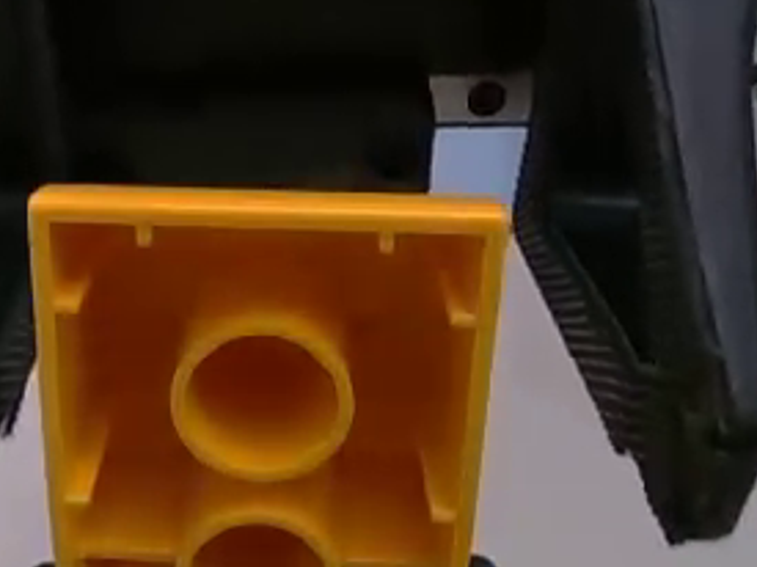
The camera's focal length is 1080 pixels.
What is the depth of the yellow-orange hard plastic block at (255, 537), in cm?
8.1
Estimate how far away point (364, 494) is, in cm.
8.4
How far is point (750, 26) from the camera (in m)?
0.094
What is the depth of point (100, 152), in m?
0.151
